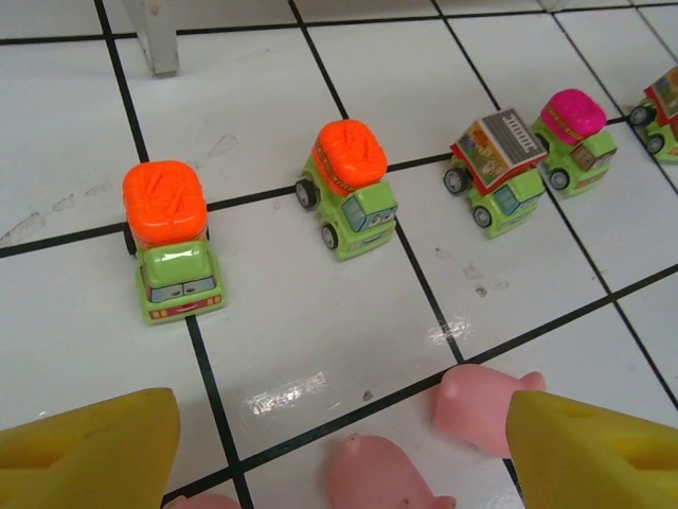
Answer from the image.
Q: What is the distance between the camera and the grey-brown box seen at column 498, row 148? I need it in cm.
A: 18.5 centimetres.
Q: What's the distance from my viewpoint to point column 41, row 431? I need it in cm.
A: 7.1 centimetres.
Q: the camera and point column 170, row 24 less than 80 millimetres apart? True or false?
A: False.
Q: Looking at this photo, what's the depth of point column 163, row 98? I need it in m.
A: 0.193 metres.
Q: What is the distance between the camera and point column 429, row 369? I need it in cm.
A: 17.6 centimetres.
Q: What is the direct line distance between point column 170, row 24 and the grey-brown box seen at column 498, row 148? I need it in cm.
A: 15.0 centimetres.
